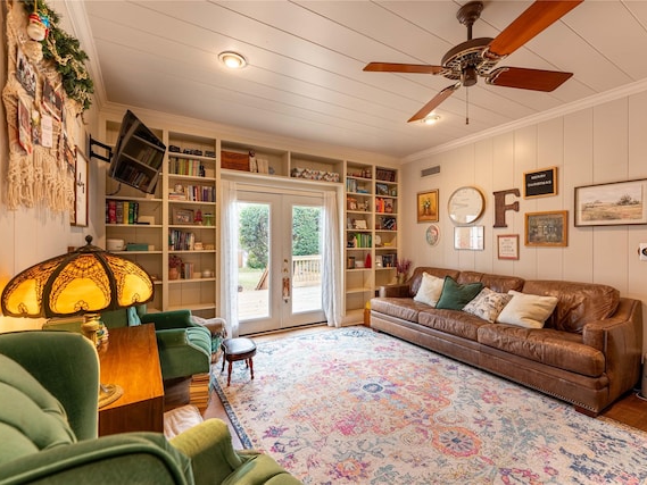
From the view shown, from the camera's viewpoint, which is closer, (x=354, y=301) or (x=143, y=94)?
(x=143, y=94)

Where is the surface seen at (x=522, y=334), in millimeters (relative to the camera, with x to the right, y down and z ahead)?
(1710, 794, 2669)

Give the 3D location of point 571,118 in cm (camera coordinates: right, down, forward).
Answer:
(252, -127, 317)

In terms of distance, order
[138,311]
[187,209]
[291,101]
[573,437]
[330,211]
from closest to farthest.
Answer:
1. [573,437]
2. [138,311]
3. [291,101]
4. [187,209]
5. [330,211]

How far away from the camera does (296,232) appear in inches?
169

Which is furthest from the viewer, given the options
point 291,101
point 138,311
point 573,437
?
point 291,101

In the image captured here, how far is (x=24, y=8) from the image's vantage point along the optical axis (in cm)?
99

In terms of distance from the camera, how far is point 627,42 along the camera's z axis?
215 cm

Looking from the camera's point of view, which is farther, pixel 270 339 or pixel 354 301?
pixel 354 301

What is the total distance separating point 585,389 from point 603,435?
30 centimetres

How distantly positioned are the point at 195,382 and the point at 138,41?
95.6 inches

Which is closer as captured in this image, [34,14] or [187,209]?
[34,14]

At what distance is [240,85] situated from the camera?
261 cm

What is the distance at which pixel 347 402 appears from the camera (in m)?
2.39

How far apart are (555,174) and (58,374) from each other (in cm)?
415

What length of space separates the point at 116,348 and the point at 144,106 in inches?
105

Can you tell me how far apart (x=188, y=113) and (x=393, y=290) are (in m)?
3.44

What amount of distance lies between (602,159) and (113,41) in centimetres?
425

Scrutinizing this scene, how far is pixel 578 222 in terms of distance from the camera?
314 cm

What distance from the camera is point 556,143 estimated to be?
10.8ft

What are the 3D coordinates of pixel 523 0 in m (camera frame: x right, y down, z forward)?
(1.11, -1.35, 1.72)

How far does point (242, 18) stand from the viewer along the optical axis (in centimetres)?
182

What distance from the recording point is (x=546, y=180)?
11.0 ft
